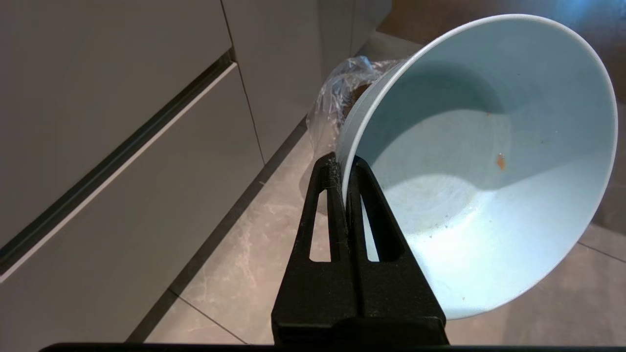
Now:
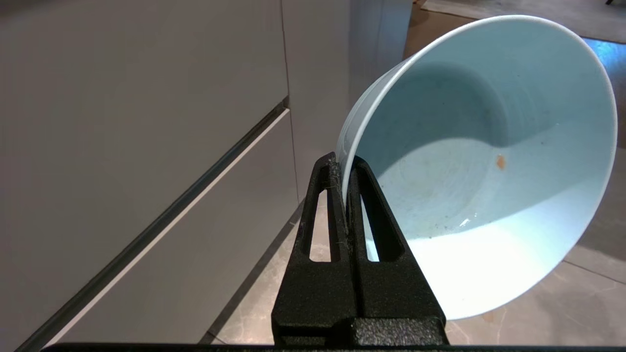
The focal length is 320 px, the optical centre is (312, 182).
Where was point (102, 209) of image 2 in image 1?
out of view
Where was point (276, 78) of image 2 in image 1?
[213, 27]
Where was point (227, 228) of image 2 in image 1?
[170, 196]
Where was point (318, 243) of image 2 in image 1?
[285, 203]
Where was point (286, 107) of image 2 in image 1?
[233, 61]
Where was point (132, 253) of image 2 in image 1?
[42, 231]
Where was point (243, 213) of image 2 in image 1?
[190, 179]
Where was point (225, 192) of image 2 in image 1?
[159, 159]
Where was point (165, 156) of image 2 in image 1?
[60, 125]
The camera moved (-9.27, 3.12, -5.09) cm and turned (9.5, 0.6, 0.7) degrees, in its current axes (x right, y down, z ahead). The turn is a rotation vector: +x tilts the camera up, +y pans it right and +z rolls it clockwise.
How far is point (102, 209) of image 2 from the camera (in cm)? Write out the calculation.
Same point in image 1: out of view, so can't triangulate
Depth by eye ≈ 34.3 cm
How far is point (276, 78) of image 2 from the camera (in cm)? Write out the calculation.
Same point in image 1: (213, 27)
Lens distortion: small
With the camera's turn undone = (213, 27) rotated by (-9.5, -0.6, -0.7) degrees = (214, 89)
Shift in x = 214 − 276 = -62 px
Pixels from centre = 214 − 312 = -98 px
Depth = (focal length × move right − pixels from centre × move ahead) ÷ shift = (320 × (-9.27) − (-98) × (-5.09)) ÷ (-62) = (-2966.4 − 498.82) ÷ (-62) = -3465.22 ÷ (-62) = 55.9 cm
